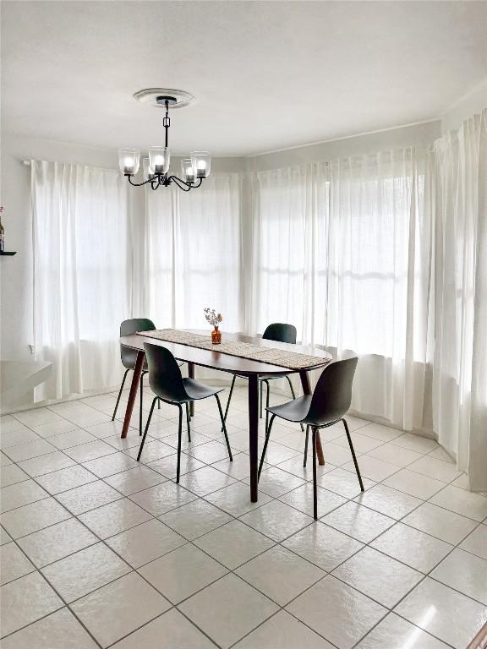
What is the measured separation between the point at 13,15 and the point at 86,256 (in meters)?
2.89

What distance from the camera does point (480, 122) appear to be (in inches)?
118

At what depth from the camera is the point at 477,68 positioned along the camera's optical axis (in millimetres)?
2789

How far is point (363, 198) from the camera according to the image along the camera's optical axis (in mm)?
4305

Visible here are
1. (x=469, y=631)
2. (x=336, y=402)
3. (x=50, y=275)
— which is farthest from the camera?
(x=50, y=275)

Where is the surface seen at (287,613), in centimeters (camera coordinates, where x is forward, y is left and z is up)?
(208, -18, -118)

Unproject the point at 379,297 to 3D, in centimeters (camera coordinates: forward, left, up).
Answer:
(427, -113, 22)

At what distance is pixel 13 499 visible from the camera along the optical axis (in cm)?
304

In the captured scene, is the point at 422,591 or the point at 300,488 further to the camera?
the point at 300,488

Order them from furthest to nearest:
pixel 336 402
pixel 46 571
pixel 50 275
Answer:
pixel 50 275 → pixel 336 402 → pixel 46 571

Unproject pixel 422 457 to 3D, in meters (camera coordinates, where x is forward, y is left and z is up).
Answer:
(3.70, -1.29, -0.96)

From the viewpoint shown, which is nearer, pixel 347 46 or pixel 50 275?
pixel 347 46

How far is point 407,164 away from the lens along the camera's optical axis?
3994 mm

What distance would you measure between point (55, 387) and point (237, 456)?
2.06 metres

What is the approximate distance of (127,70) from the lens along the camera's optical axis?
2758mm

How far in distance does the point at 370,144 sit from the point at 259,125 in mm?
990

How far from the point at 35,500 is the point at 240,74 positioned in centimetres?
271

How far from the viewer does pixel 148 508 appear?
2949 mm

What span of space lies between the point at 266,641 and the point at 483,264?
2287 mm

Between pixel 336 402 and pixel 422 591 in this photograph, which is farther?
pixel 336 402

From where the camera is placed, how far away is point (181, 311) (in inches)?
217

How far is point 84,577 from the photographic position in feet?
7.58

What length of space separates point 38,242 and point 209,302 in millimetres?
1809
